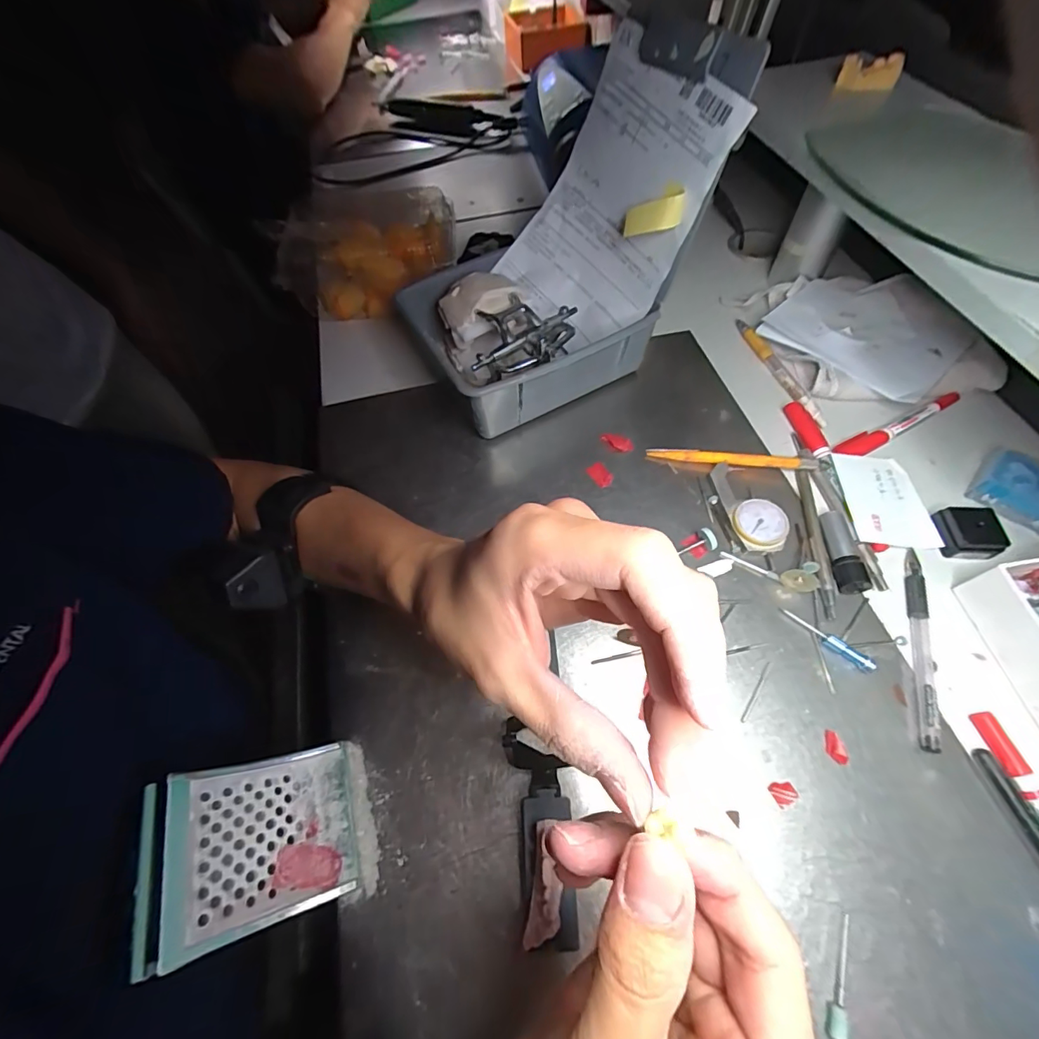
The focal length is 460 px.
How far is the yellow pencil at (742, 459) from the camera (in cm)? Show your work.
Edge pixels: (646, 454), (818, 464)
True size parallel to the image plane ~ 14.0 cm
Size in the image = sqrt((818 - 646)**2 + (464 - 454)**2) = 172 px
Distance = focal length * true size / size in the image = 460 * 14.0 / 172 = 37.4 cm
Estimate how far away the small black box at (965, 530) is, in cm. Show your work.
Edge pixels: (938, 532), (1006, 533)
True size parallel to the image plane ~ 4.8 cm
Size in the image = sqrt((1006 - 938)**2 + (533 - 532)**2) = 68 px
Distance = focal length * true size / size in the image = 460 * 4.8 / 68 = 32.5 cm
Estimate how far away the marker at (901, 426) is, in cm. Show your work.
Edge pixels: (834, 453), (960, 395)
True size parallel to the image plane ~ 11.5 cm
Size in the image = sqrt((960 - 834)**2 + (453 - 395)**2) = 139 px
Distance = focal length * true size / size in the image = 460 * 11.5 / 139 = 38.1 cm
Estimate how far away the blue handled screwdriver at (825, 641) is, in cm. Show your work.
Edge pixels: (780, 608), (875, 670)
True size parallel to the image plane ~ 7.4 cm
Size in the image = sqrt((875 - 780)**2 + (670 - 608)**2) = 113 px
Distance = focal length * true size / size in the image = 460 * 7.4 / 113 = 30.1 cm
